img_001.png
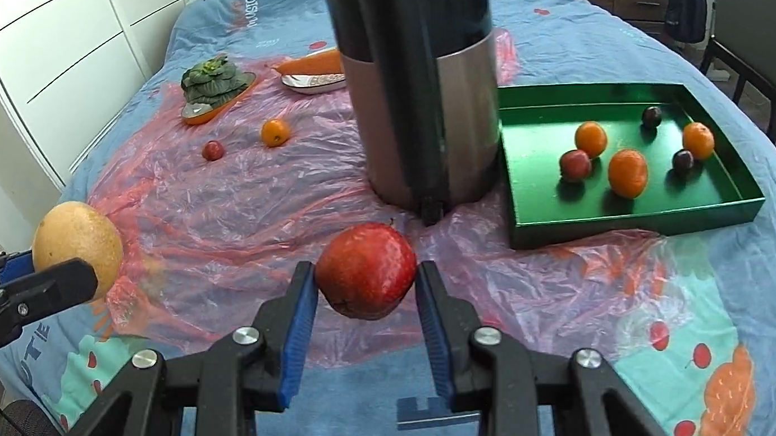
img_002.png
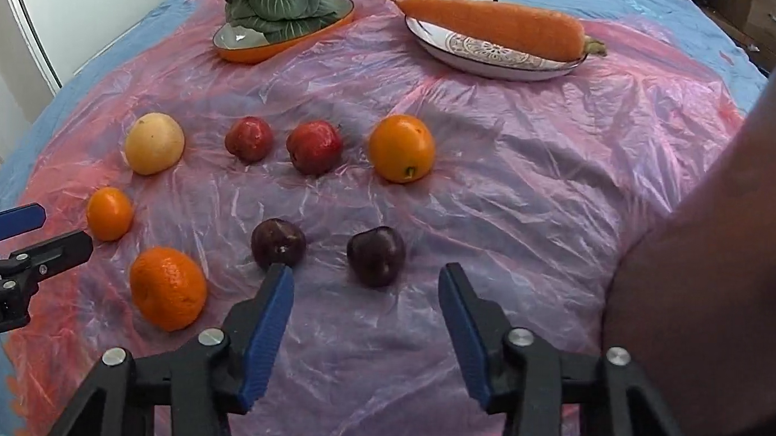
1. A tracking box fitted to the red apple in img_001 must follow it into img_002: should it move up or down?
Up
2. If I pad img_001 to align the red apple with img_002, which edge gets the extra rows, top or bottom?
Bottom
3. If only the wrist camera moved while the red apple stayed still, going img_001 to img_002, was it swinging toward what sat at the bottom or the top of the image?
The bottom
